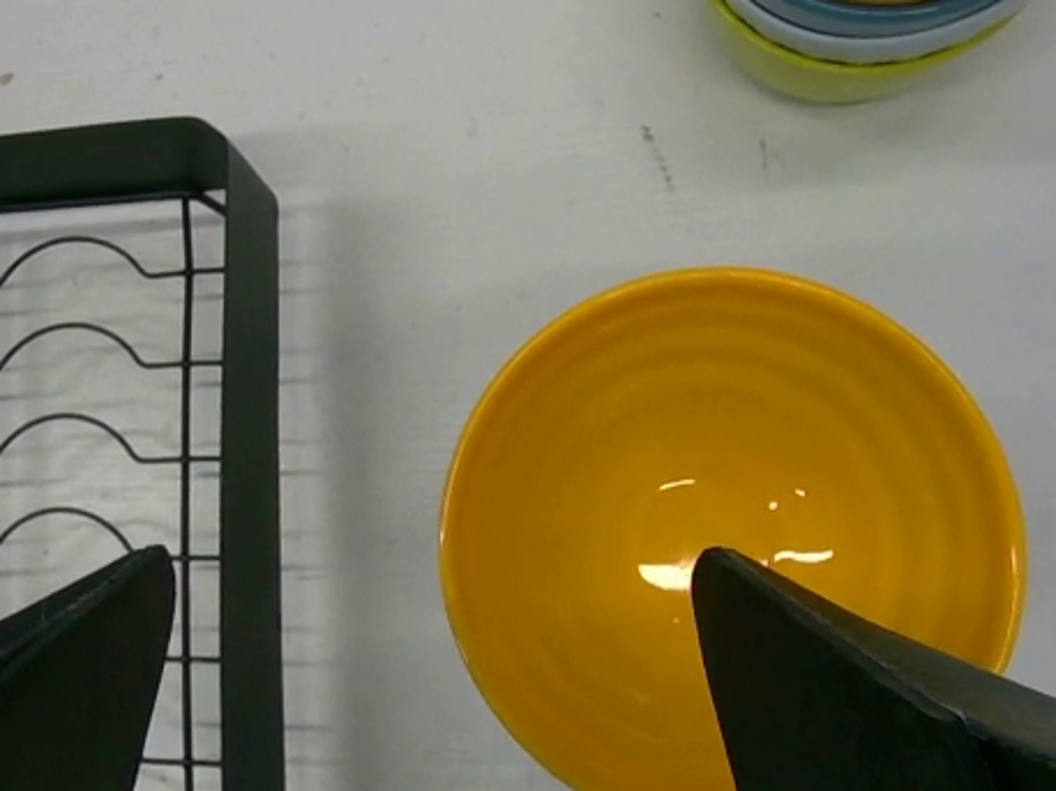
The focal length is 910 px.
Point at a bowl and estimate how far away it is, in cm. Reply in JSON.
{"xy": [748, 411], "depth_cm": 23.5}
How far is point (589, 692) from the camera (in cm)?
22.6
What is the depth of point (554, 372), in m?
0.22
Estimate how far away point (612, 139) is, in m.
0.34
